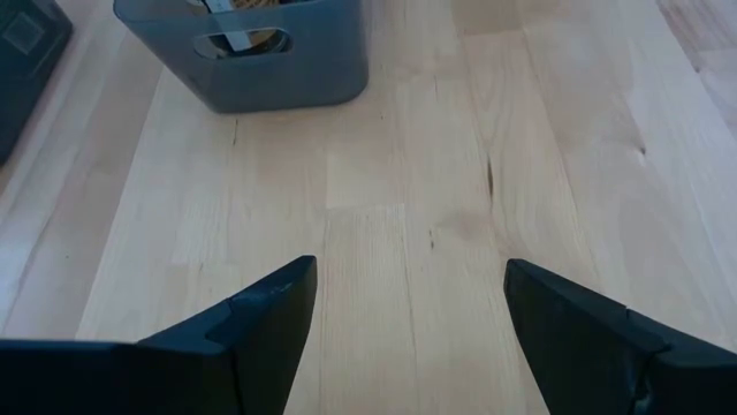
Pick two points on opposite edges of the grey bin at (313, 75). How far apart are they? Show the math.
Actual span ≈ 12.1 cm
Edges: (157, 56), (366, 56)
Apparent span = 366 − 157 = 209 px
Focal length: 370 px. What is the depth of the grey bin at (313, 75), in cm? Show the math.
Distance = focal length × actual span ÷ apparent span = 370 × 12.1 ÷ 209 = 21.4 cm
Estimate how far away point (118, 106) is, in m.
0.282
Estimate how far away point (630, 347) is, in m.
0.060
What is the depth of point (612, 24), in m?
0.256
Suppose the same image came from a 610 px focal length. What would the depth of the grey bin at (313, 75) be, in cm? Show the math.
Distance = focal length × actual span ÷ apparent span = 610 × 12.1 ÷ 209 = 35.3 cm
